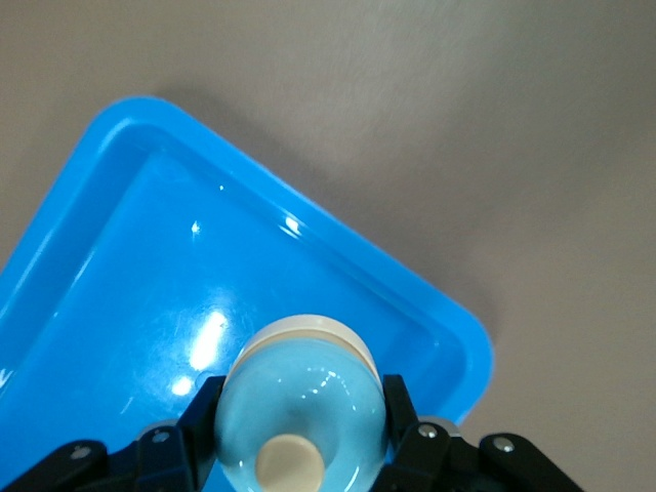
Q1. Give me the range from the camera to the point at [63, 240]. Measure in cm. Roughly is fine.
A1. About 23cm

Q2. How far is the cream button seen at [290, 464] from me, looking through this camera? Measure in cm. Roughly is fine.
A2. About 11cm

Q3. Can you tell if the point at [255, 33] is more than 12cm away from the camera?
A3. Yes

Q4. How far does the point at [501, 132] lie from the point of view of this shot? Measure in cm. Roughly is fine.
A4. About 24cm

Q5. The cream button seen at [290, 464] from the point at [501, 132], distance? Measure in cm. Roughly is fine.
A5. About 22cm

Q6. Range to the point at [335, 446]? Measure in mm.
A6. About 118mm

